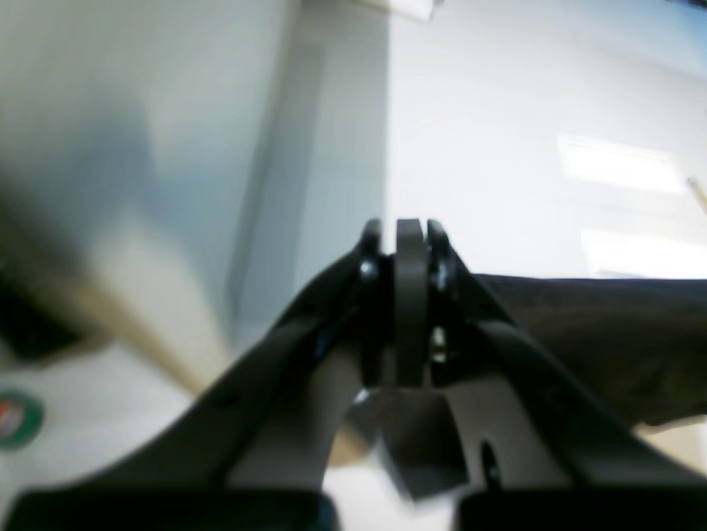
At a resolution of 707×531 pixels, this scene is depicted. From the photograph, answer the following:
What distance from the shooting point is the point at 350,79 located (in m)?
0.67

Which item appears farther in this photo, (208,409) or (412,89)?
(412,89)

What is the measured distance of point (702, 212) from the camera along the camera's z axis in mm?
559

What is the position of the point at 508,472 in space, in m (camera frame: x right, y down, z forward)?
(0.027, 0.036, 0.066)

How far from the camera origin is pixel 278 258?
518 millimetres

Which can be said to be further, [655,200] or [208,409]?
[655,200]

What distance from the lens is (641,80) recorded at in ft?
2.29

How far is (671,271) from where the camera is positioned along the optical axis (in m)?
0.51

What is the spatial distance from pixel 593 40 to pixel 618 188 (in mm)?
377

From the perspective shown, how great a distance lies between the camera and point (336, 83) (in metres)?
0.66

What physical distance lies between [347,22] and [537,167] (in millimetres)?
437

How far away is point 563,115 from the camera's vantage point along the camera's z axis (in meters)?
0.65

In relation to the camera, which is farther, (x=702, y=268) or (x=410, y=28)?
(x=410, y=28)

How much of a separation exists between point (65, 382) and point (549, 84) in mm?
821

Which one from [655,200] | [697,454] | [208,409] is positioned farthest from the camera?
[655,200]

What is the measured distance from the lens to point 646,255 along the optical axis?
523 millimetres

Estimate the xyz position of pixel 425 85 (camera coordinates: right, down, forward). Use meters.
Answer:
(0.123, -0.304, 0.669)

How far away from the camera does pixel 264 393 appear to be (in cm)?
6.5

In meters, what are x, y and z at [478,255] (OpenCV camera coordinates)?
(0.168, -0.013, 0.521)

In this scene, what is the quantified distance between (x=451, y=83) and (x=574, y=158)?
0.24 m

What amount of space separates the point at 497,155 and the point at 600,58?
364mm

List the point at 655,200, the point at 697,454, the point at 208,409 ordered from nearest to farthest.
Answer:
the point at 208,409 → the point at 697,454 → the point at 655,200

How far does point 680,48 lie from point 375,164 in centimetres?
73.0
